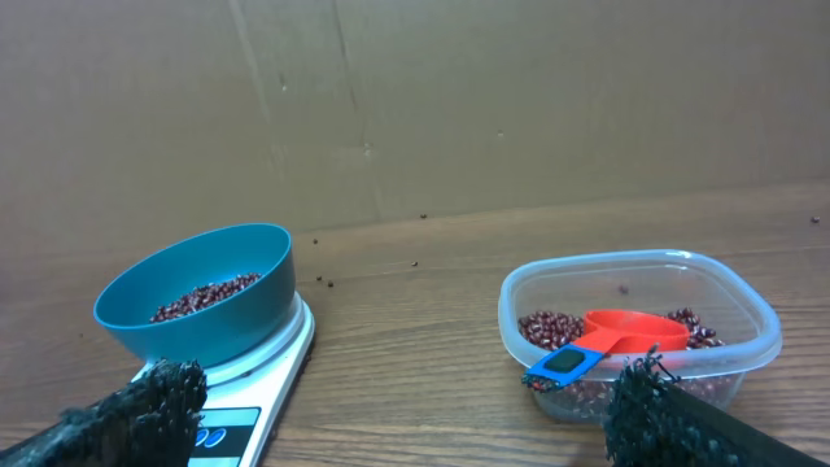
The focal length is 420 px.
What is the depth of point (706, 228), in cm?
47.2
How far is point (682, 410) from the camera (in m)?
0.07
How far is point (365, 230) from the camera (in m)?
0.64
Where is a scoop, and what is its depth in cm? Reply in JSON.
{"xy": [650, 328], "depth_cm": 28.1}
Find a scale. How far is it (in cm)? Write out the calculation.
Location: (252, 382)
Edge pixels: (214, 366), (287, 400)
Size in the image = sqrt((287 - 214)**2 + (400 - 366)**2) = 81 px
True size ~ 6.6 cm
Distance = focal length * true size / size in the image = 420 * 6.6 / 81 = 34.2 cm
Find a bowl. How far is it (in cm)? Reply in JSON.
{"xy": [209, 336], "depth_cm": 31.9}
